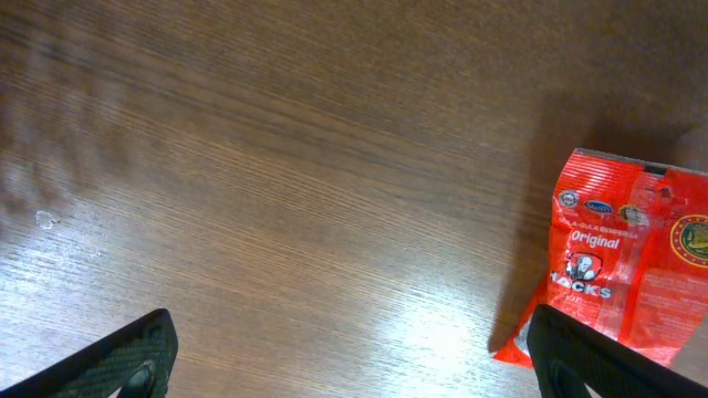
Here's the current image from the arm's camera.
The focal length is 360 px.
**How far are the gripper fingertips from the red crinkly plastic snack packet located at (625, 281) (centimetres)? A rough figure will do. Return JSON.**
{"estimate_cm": 18}

